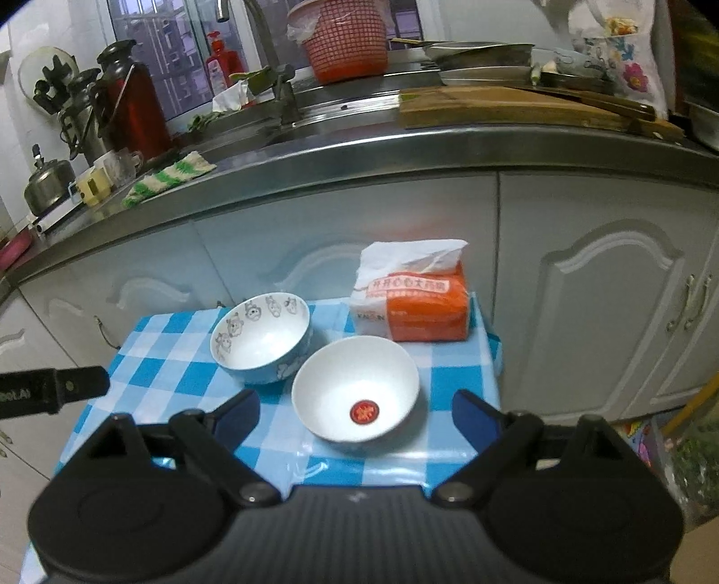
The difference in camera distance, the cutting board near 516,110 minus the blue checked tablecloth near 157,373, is -13.7 cm.
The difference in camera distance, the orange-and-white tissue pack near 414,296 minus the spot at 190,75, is -39.4 cm.
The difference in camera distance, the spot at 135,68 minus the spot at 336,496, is 44.5 cm.
